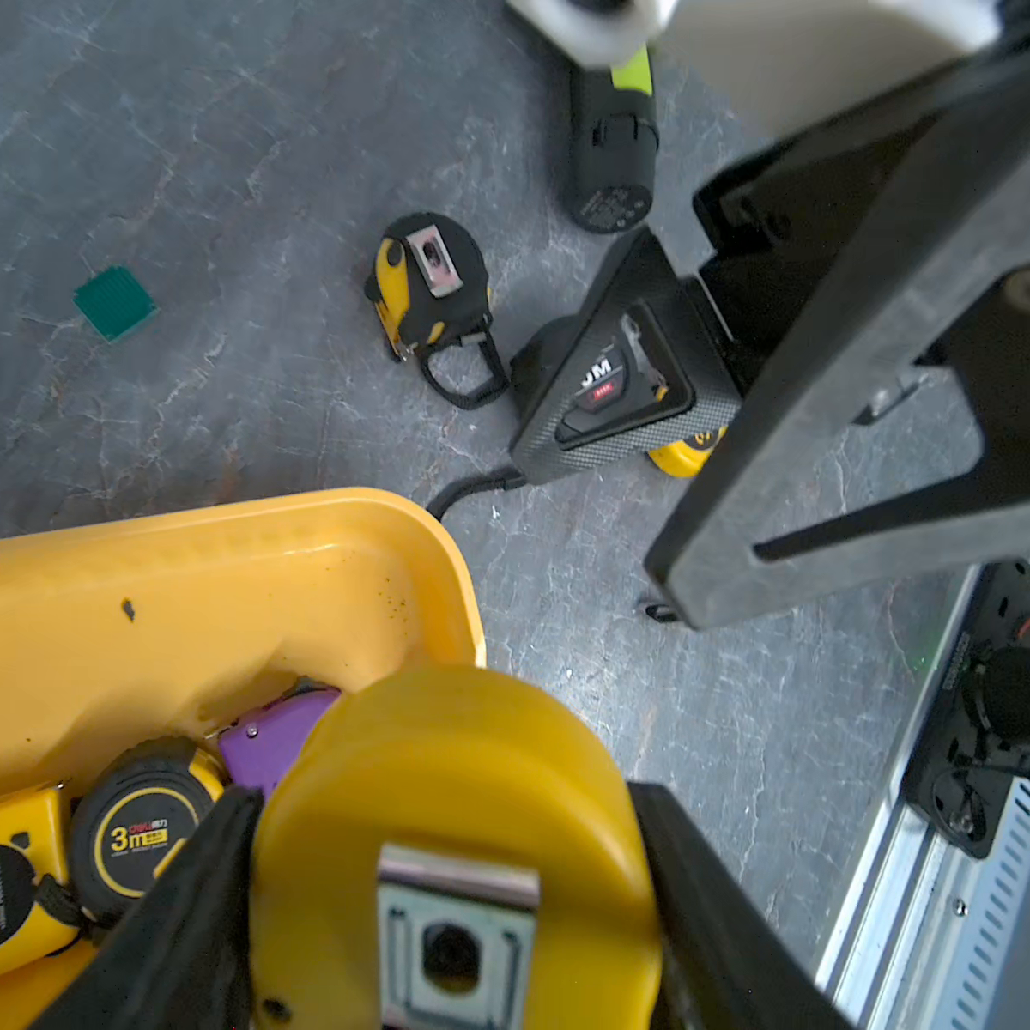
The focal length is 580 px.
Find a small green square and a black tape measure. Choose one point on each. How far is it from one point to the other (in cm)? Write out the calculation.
Small green square: pixel (111, 298), depth ≈ 28.7 cm
Black tape measure: pixel (425, 284), depth ≈ 30.0 cm
Offset in the image plane ≈ 15.7 cm
Depth offset = 30.0 − 28.7 = 1.3 cm
Total distance = √(offset in the image plane² + depth offset²) = √(15.7² + 1.3²) = 15.8 cm
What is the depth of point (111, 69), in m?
0.303
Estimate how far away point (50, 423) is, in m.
0.271
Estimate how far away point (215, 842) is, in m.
0.079
